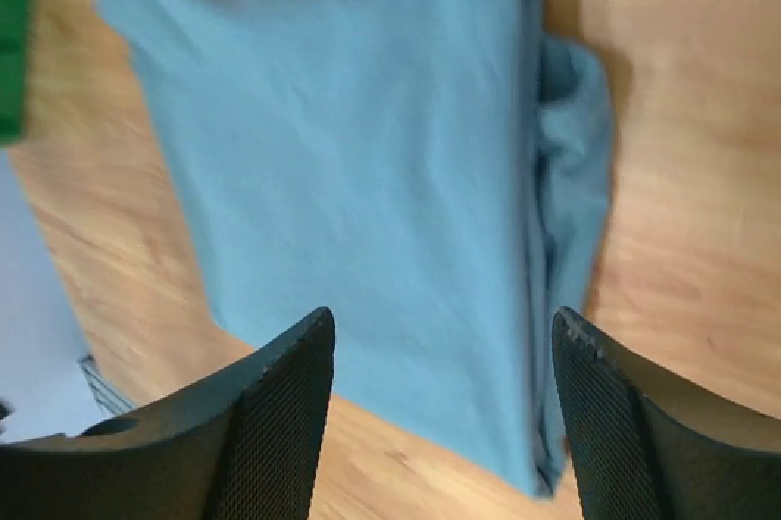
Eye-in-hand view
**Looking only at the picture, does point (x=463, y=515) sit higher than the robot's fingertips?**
No.

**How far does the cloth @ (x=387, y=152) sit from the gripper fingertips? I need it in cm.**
It measures 9.3 cm.

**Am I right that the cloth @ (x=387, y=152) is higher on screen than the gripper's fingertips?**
Yes.

